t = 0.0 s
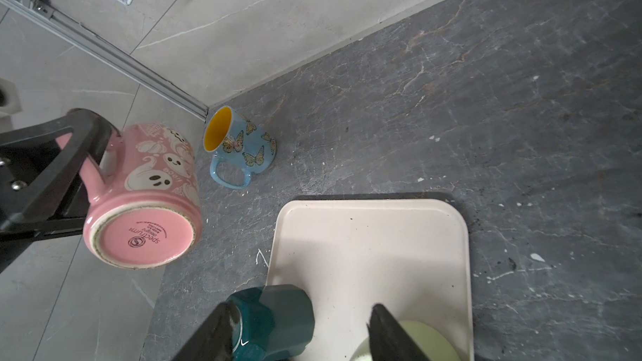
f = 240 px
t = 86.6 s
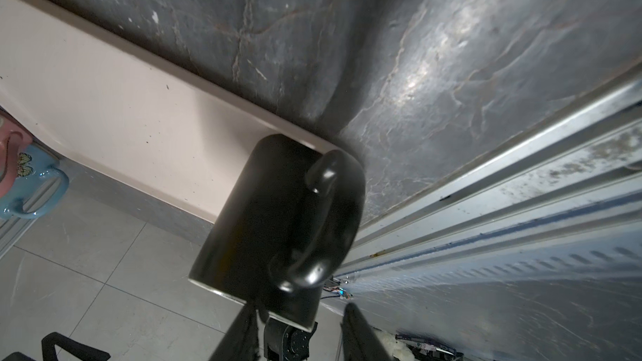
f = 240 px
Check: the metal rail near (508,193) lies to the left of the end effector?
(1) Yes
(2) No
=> 2
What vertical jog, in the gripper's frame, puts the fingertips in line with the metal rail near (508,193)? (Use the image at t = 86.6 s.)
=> Up: 1.7 centimetres
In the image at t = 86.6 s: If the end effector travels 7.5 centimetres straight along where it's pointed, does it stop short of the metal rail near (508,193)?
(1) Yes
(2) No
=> 2
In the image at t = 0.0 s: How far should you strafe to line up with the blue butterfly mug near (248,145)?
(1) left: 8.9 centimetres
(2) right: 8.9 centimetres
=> 1
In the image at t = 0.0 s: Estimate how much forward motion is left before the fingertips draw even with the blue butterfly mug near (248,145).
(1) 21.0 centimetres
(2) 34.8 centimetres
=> 2
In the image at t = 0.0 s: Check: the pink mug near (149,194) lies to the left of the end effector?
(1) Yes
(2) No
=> 1
